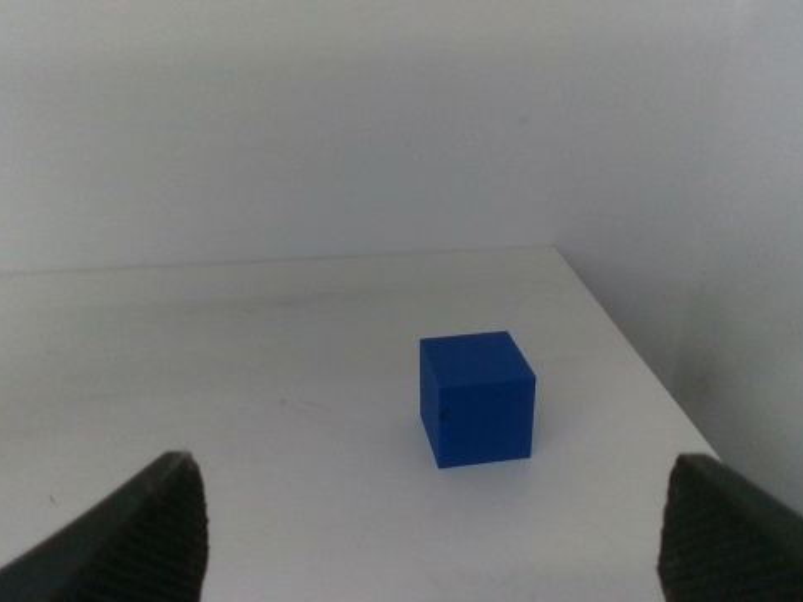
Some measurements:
**Question:** Is the blue cube located at (477, 378) less than 5 inches from where the fingers end? Yes or no?
**Answer:** no

